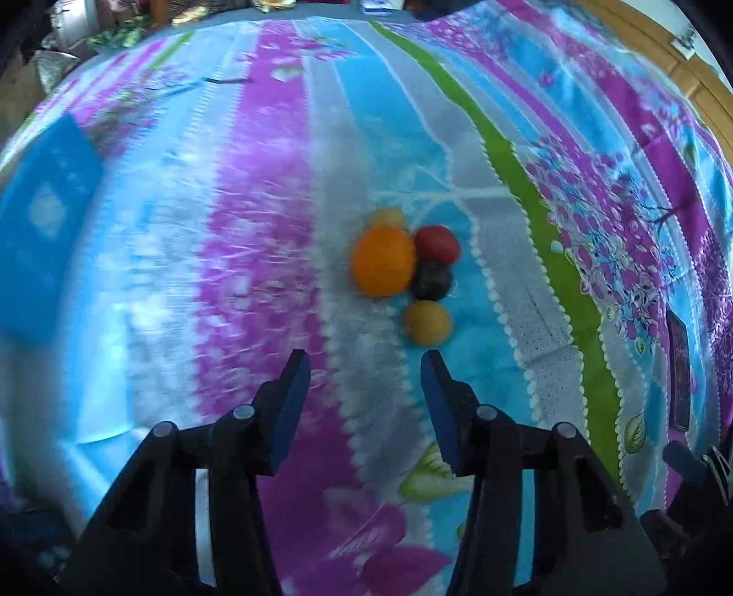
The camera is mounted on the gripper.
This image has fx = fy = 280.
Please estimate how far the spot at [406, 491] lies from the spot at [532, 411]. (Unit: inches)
Approx. 3.5 inches.
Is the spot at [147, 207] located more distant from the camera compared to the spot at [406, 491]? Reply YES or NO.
YES.
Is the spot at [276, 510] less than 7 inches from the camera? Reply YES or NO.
YES.
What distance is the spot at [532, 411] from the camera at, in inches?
Approx. 5.5 inches.
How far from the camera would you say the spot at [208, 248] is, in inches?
Approx. 5.9 inches.
